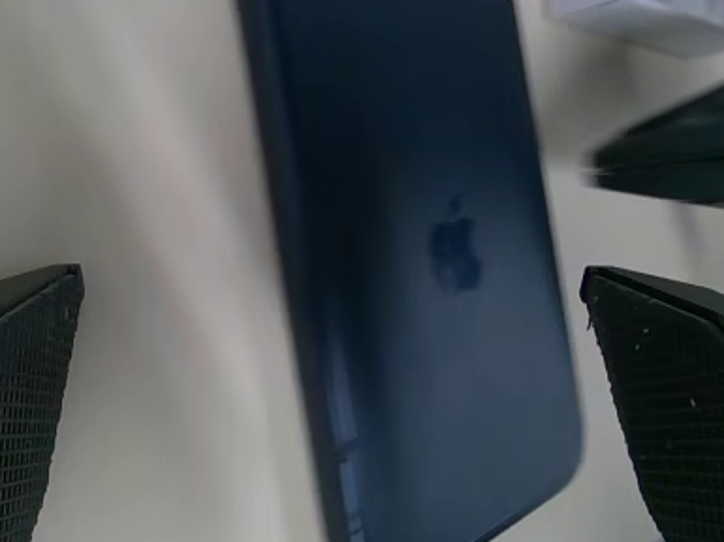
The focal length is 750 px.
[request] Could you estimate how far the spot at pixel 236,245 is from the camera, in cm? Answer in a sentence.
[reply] The spot at pixel 236,245 has a depth from the camera of 12.2 cm.
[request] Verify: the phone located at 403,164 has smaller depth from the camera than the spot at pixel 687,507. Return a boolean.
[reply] False
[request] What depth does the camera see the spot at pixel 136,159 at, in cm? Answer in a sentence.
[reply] The camera is separated from the spot at pixel 136,159 by 10.9 cm.
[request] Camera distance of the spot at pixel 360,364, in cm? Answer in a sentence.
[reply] Measured from the camera, the spot at pixel 360,364 is 12.9 cm away.
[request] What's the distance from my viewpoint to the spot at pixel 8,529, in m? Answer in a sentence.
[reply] In this image, the depth of the spot at pixel 8,529 is roughly 0.072 m.
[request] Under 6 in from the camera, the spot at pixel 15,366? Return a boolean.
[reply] True
